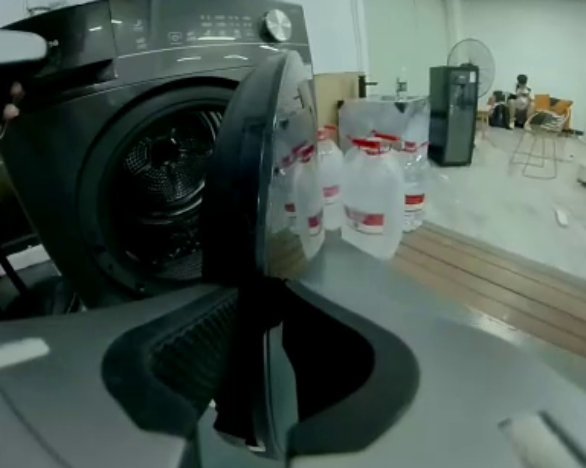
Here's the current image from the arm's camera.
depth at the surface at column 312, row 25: 110.7 centimetres
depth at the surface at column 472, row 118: 176.3 centimetres
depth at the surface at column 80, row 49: 15.4 centimetres
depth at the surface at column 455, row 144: 192.2 centimetres
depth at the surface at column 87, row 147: 21.8 centimetres
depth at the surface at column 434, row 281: 94.0 centimetres
